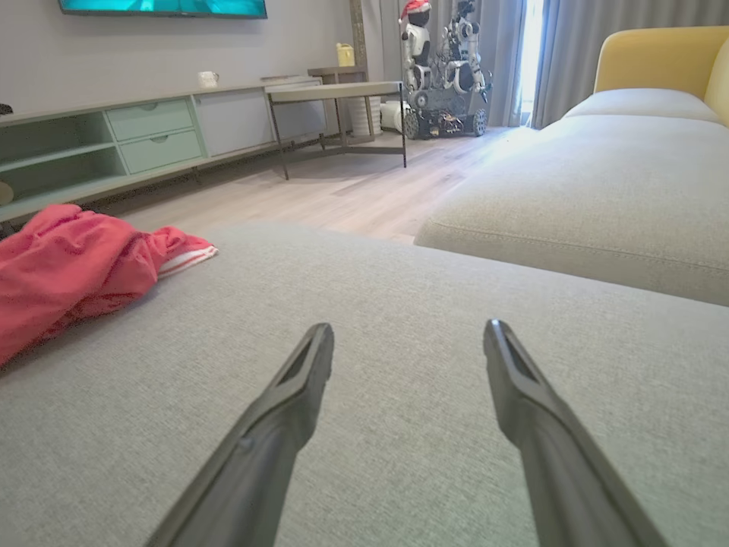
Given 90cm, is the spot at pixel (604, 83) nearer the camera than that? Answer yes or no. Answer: no
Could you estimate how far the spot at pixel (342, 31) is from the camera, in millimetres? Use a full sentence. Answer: From the lens, the spot at pixel (342, 31) is about 3354mm away.
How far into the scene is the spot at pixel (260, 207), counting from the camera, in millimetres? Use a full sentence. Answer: The spot at pixel (260, 207) is at a depth of 1874mm.
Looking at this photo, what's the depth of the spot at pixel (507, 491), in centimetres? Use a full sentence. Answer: The distance between the lens and the spot at pixel (507, 491) is 14.3cm.
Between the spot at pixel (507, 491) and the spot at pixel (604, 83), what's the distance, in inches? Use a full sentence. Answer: The distance separating the spot at pixel (507, 491) and the spot at pixel (604, 83) is roughly 113.3in.
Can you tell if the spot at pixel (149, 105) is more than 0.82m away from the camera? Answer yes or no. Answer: yes
